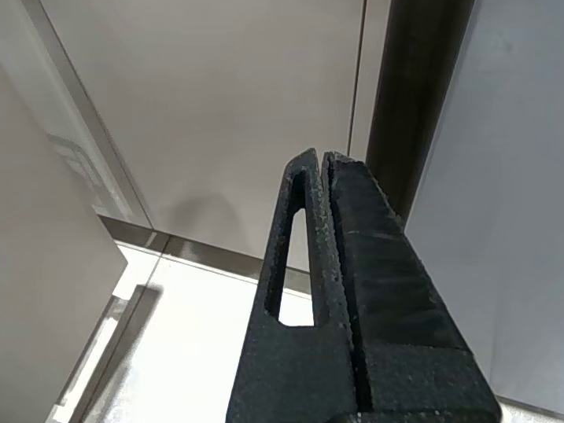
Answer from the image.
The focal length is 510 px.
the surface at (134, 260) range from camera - 930 mm
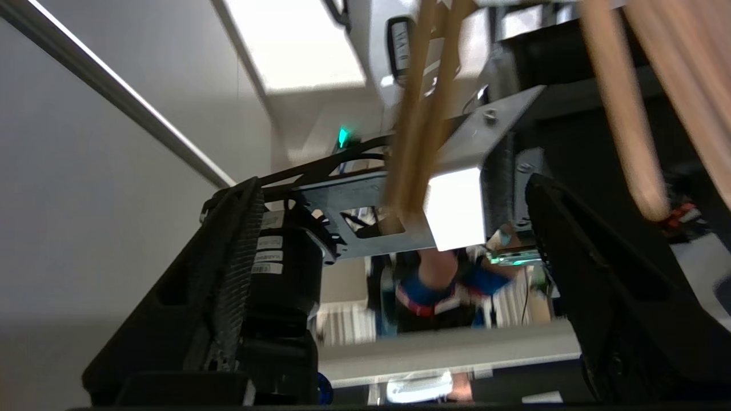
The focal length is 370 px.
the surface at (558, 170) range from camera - 259 mm
